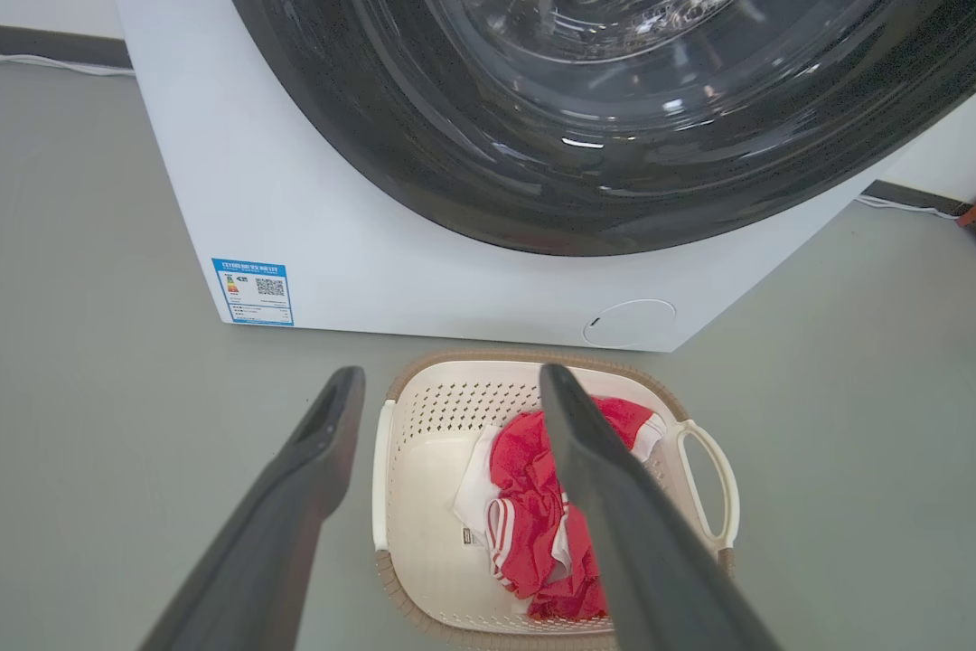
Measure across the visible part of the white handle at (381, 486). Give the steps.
Physical span ≈ 10.8 cm
Endpoints: (378, 551), (385, 402)
Apparent span = √((385 - 378)² + (551 - 402)²) = 149 px
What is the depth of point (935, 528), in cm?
57.8
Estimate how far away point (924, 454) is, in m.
0.648
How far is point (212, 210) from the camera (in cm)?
37.1
